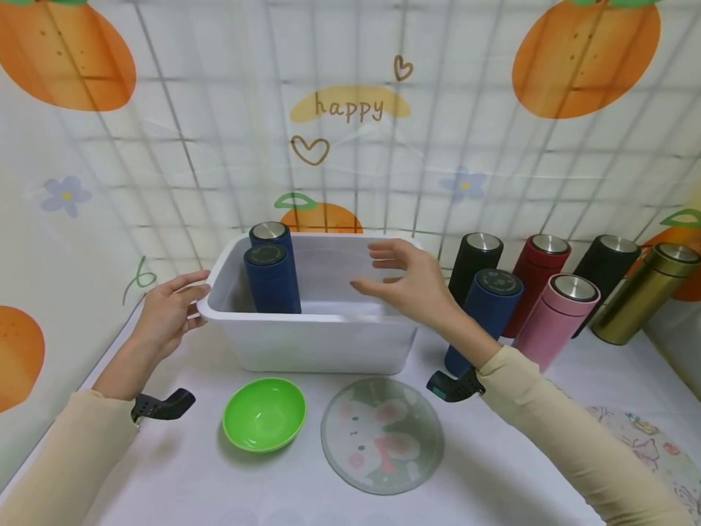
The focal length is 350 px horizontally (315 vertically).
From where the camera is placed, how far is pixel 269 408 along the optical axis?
506 millimetres

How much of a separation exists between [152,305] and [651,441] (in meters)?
0.728

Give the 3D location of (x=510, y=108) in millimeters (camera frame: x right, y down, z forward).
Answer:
(207, -221, 449)

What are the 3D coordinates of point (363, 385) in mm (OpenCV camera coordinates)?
(21, 221, 570)

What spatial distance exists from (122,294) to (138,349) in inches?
13.66

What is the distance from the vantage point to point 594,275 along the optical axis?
58.3 centimetres

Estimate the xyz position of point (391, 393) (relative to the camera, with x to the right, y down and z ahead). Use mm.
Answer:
(66, 233, 561)

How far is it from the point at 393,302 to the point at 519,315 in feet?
1.117

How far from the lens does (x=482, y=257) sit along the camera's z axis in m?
0.552

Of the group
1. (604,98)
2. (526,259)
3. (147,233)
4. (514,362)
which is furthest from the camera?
(147,233)

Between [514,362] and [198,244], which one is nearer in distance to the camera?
[514,362]

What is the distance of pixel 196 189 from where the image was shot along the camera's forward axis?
1.871ft

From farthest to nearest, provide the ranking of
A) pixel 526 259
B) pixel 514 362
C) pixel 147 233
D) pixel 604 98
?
pixel 147 233, pixel 526 259, pixel 604 98, pixel 514 362

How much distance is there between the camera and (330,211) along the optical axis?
601 mm

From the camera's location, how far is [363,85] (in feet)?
1.480

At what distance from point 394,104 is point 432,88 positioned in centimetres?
5.0

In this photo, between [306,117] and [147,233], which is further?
[147,233]

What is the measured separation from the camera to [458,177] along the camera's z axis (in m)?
0.529

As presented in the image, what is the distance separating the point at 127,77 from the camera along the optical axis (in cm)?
44.4

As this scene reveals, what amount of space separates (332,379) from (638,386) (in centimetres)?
50.8

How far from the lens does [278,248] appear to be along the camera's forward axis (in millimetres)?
505

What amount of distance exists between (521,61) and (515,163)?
144 mm

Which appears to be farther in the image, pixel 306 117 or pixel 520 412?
pixel 306 117
